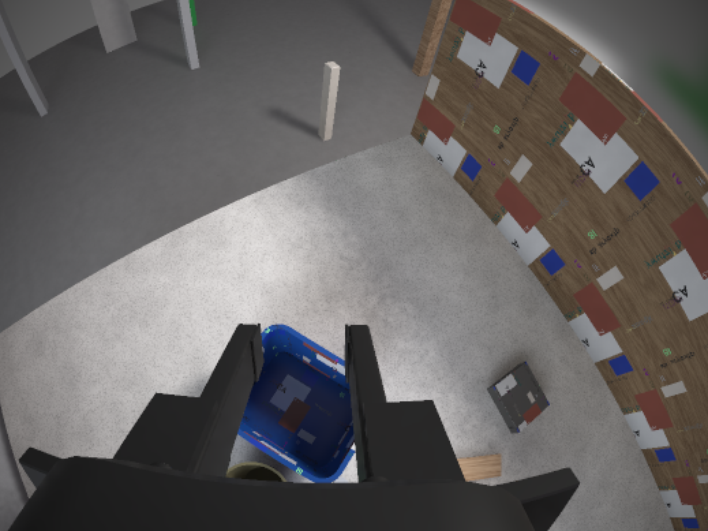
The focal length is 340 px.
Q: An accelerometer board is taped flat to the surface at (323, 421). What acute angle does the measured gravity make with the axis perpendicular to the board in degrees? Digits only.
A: 0
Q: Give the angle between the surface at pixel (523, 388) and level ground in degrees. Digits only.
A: 0
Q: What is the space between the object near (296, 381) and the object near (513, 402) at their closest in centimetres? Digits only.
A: 18.3
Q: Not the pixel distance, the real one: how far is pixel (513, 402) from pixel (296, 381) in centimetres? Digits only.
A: 31.0
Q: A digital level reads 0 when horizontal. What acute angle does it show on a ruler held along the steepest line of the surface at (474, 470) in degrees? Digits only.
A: 0
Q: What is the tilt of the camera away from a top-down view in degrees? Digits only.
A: 29
